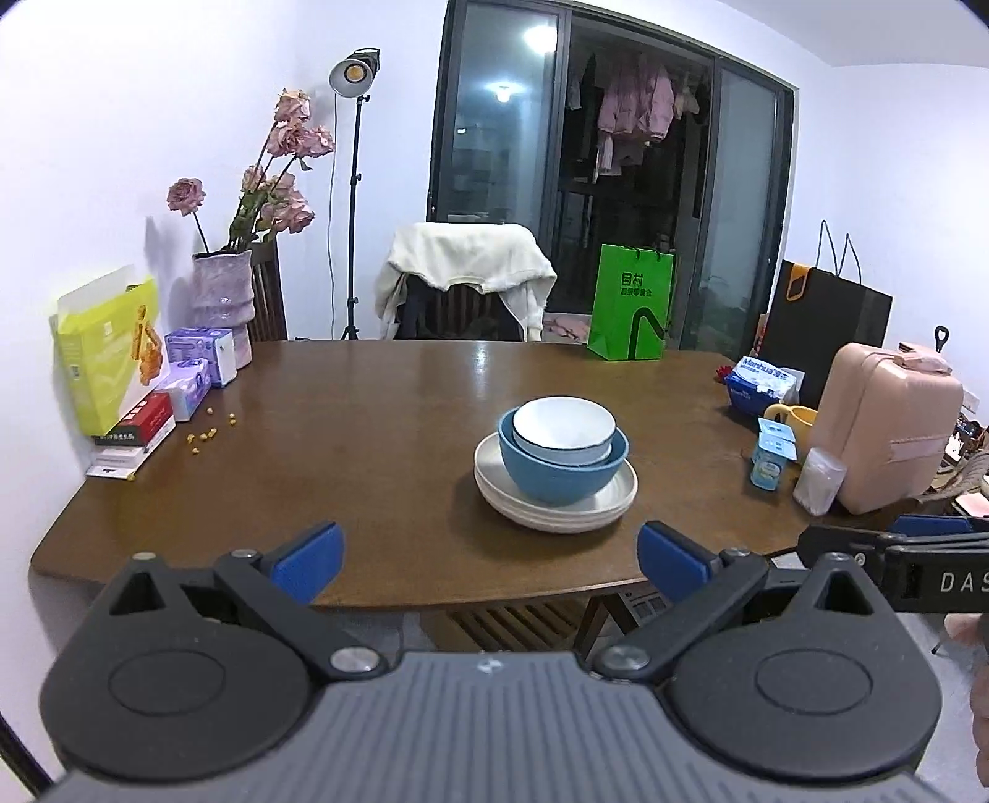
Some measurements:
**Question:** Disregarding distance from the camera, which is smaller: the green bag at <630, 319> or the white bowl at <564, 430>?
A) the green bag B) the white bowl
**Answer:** B

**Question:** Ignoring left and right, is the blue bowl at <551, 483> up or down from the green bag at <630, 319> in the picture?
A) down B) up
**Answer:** A

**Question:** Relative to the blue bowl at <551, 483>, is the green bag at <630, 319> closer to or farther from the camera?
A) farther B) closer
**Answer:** A

